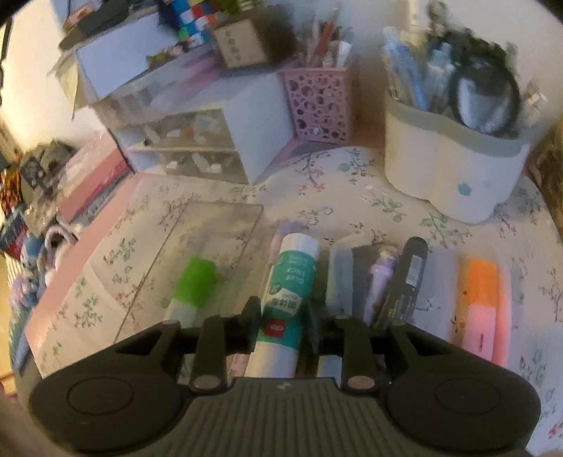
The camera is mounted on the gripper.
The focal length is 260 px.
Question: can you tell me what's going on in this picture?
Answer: a black gripper is reaching over a cluttered desk with a floral cloth, where a white and green tube sits among pens, markers and storage containers.

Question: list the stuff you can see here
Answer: glue stick, pens and markers, pen cups, small drawer box, patterned cloth, black gripper

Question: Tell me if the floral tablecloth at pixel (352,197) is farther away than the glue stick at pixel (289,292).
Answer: yes

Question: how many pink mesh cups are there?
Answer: just one

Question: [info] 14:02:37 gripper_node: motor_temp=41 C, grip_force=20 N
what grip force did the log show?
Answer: 20 N

